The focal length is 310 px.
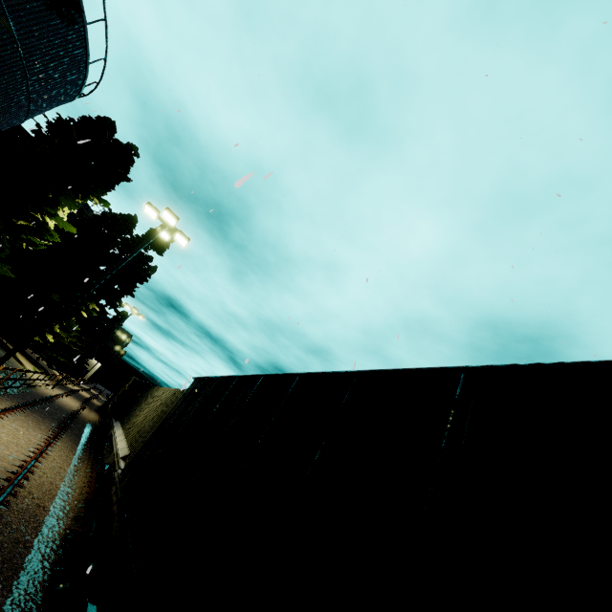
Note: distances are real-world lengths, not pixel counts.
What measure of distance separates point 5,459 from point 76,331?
30.9 m

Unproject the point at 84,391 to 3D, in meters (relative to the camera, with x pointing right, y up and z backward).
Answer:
(-36.65, -14.17, -50.66)

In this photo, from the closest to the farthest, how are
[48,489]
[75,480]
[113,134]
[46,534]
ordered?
1. [46,534]
2. [48,489]
3. [75,480]
4. [113,134]

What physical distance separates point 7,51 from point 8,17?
1164 mm

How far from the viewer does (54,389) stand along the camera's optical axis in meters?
29.7

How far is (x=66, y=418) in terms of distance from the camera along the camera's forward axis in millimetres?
19438

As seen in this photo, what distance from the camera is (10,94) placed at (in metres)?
13.1

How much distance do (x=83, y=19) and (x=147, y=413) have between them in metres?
17.0

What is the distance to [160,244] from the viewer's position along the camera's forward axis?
106 ft

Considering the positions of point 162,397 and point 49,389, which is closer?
point 162,397

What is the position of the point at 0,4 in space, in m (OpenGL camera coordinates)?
(-10.62, 10.48, -10.63)

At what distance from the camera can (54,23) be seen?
1234cm

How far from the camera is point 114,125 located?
82.5 ft

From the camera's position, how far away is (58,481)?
386 inches

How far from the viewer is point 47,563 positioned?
18.9 feet

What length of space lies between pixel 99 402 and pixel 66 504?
52911 millimetres

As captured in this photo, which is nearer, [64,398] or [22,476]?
[22,476]

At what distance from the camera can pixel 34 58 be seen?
12719 mm

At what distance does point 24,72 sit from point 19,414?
14.7m

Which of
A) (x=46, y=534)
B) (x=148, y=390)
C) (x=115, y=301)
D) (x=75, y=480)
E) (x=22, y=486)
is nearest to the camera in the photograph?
(x=46, y=534)

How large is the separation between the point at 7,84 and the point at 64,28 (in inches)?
131

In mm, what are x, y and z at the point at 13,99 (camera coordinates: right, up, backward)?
(-12881, 9086, -13492)

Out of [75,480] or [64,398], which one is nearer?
[75,480]
